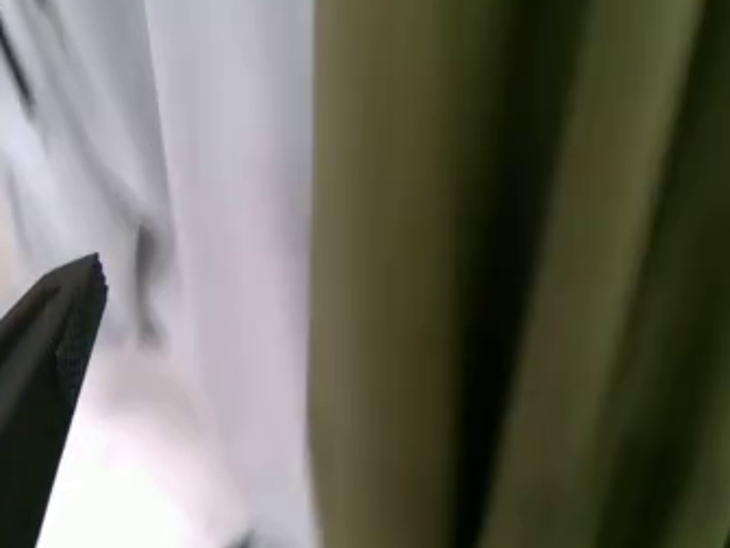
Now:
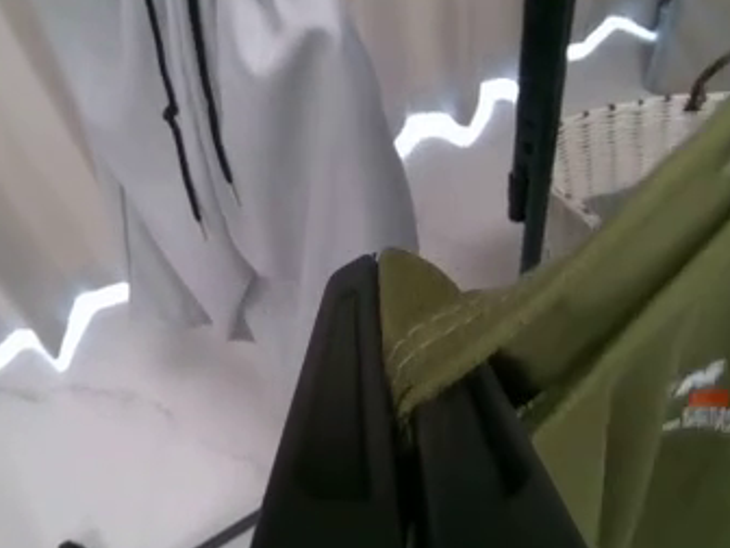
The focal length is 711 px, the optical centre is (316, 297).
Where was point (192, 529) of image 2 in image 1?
out of view
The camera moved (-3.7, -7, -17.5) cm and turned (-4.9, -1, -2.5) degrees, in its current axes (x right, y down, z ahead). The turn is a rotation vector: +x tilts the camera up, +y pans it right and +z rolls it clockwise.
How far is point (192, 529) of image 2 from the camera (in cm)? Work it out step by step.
In image 1: out of view, so can't triangulate
Estimated depth ≈ 110.2 cm
